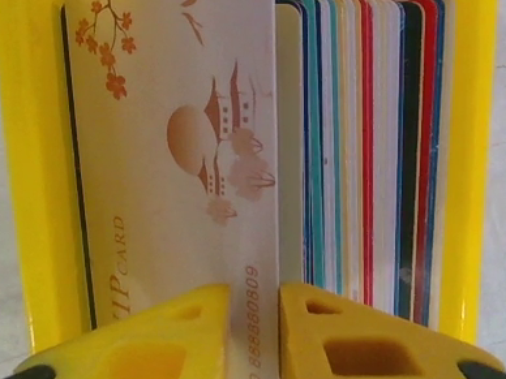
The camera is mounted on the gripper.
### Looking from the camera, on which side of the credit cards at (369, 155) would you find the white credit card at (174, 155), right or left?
left

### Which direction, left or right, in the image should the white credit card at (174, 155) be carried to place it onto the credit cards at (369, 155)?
right

